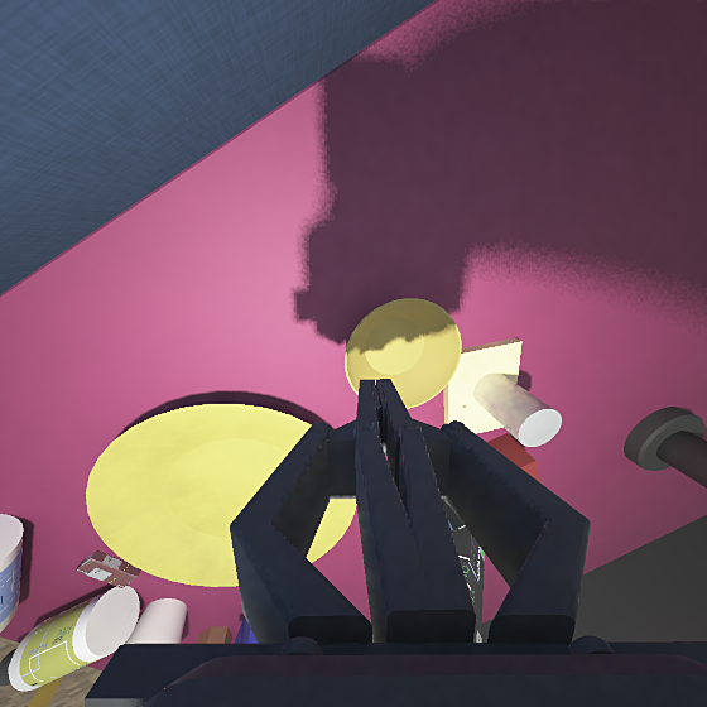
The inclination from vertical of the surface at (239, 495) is 90 degrees.
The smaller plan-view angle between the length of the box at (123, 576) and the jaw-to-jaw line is 53 degrees.
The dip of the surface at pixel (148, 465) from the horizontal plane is 21 degrees.
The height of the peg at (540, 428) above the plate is 2.5 in.
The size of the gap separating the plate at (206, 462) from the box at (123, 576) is 1.7 in.
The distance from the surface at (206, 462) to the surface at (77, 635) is 8.6 in.
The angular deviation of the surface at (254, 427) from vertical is 68 degrees.
